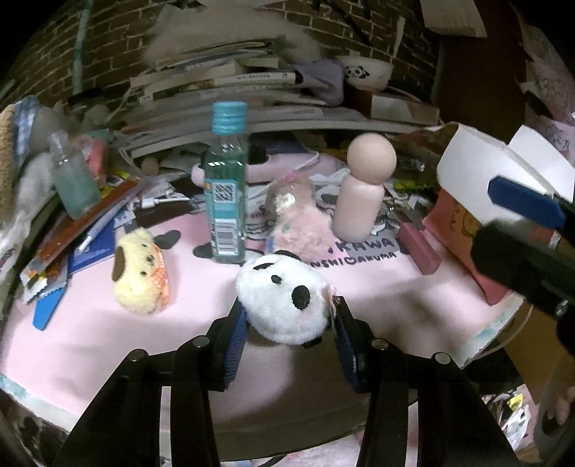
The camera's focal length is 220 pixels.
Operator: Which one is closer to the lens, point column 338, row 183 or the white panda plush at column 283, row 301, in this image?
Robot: white panda plush at column 283, row 301
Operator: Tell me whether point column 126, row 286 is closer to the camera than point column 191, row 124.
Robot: Yes
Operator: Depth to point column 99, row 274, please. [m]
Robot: 0.136
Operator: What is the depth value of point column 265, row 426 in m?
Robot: 0.085
